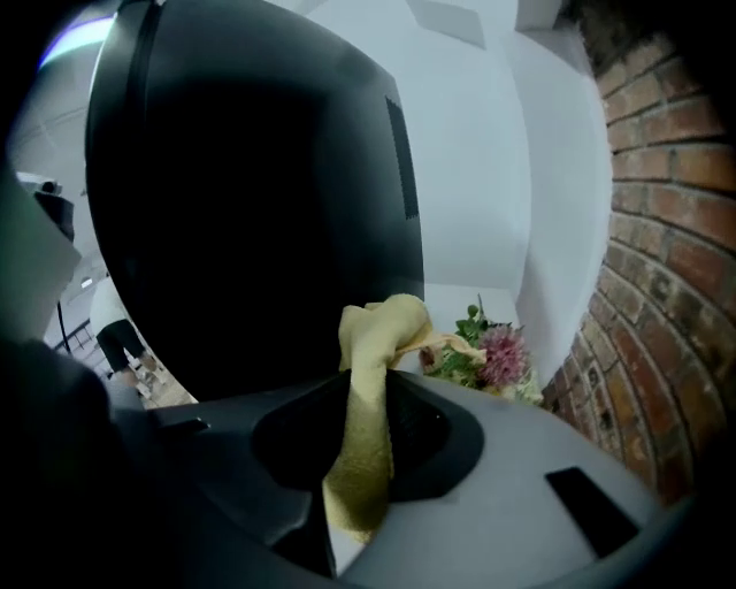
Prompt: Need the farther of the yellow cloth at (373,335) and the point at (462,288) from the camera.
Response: The point at (462,288)

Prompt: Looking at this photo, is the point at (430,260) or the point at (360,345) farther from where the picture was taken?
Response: The point at (430,260)

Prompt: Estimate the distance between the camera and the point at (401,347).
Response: 11.7 centimetres

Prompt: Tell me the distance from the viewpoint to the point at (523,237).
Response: 42.2 centimetres

